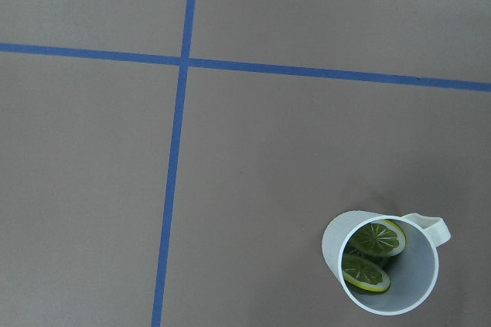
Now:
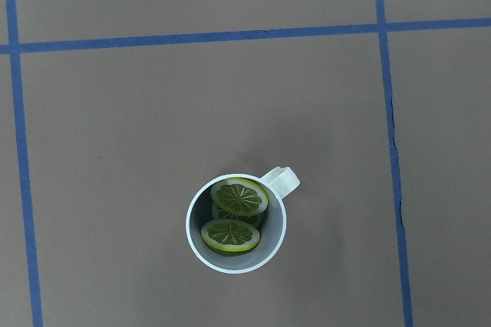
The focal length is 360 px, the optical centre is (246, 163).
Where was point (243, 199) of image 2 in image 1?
[379, 239]
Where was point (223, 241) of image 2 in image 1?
[357, 277]
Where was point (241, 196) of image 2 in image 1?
[378, 236]
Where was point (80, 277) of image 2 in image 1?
[203, 282]
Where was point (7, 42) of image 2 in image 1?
[179, 55]
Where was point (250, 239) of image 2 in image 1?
[381, 280]
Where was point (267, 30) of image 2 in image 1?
[419, 78]
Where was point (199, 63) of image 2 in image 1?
[349, 100]
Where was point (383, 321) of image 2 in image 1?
out of view
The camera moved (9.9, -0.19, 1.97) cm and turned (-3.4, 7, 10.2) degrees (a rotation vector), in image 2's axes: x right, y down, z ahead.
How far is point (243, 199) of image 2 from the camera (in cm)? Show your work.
In image 1: (379, 239)
Lens distortion: small
Corrected for the turn = (379, 239) rotated by (3.4, -7, -10.2) degrees = (339, 195)
Parallax in x = 339 - 243 = 96 px
Pixels from centre = 339 - 246 = 93 px
Depth = (focal length × move right - pixels from centre × move ahead) / parallax = (360 × 9.9 - 93 × 1.97) / 96 = (3564 - 183.21) / 96 = 3380.79 / 96 = 35.2 cm
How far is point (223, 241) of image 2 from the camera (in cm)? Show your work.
In image 1: (357, 277)
Lens distortion: small
Corrected for the turn = (357, 277) rotated by (3.4, -7, -10.2) degrees = (325, 234)
Parallax in x = 325 - 223 = 102 px
Pixels from centre = 325 - 246 = 79 px
Depth = (focal length × move right - pixels from centre × move ahead) / parallax = (360 × 9.9 - 79 × 1.97) / 102 = (3564 - 155.63) / 102 = 3408.37 / 102 = 33.4 cm
